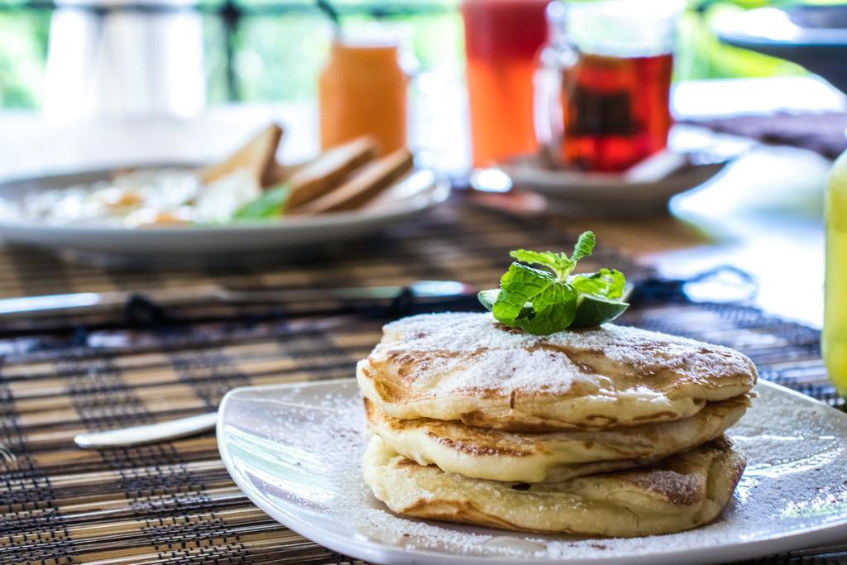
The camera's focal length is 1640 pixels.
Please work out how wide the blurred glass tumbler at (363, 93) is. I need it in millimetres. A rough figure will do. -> 58
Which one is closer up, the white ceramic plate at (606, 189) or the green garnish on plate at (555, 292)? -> green garnish on plate
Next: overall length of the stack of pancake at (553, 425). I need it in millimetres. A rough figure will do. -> 112
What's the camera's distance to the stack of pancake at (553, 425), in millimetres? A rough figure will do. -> 493
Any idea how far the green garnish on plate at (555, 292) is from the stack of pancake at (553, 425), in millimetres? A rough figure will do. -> 54
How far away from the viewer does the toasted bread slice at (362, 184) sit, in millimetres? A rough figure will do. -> 888
